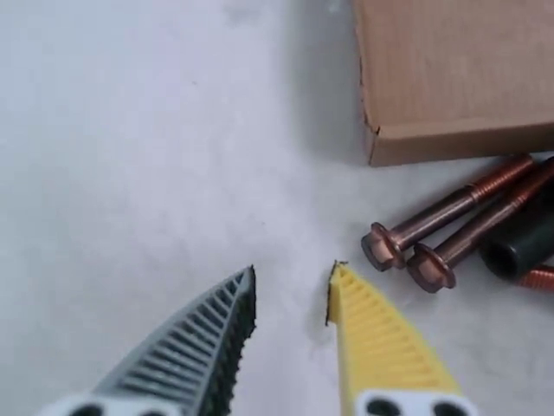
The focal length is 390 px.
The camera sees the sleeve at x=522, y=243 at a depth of fourteen centimetres.
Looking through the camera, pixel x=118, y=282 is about seventeen centimetres away.
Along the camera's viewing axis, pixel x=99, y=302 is seventeen centimetres out.
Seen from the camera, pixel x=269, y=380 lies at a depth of sixteen centimetres.
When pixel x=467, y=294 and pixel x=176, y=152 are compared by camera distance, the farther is pixel x=176, y=152.
